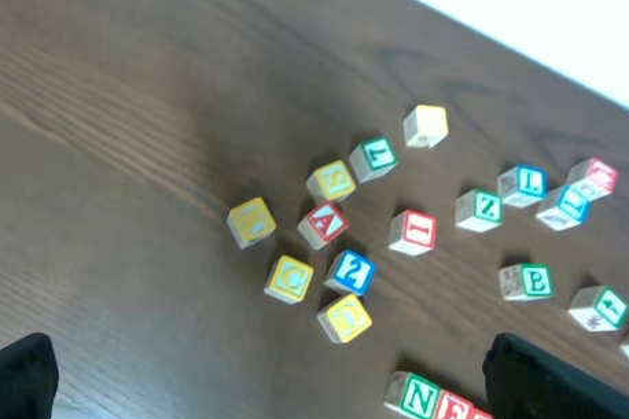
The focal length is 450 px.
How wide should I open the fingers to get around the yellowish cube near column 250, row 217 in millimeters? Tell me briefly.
Around 36 millimetres across.

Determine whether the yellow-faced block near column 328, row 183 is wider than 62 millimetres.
Nope.

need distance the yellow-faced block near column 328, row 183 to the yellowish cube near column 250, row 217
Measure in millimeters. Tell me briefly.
About 78 millimetres, straight-line.

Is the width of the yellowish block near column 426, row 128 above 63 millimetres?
Nope.

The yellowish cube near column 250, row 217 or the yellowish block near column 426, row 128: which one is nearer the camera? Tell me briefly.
The yellowish cube, I think.

